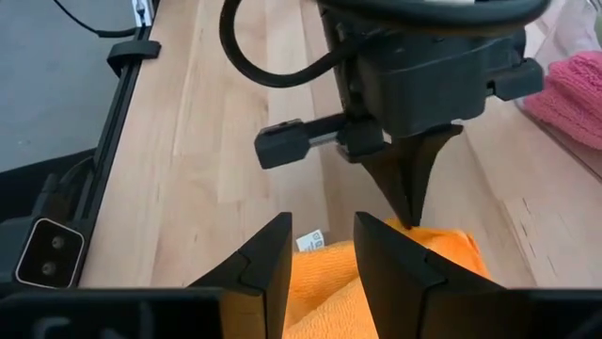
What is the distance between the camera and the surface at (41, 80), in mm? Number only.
1532
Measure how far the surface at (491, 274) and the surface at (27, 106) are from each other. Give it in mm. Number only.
1917
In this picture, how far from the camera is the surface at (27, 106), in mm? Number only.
1438
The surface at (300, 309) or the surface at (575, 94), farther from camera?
surface at (575, 94)
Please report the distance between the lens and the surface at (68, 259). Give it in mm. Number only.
221
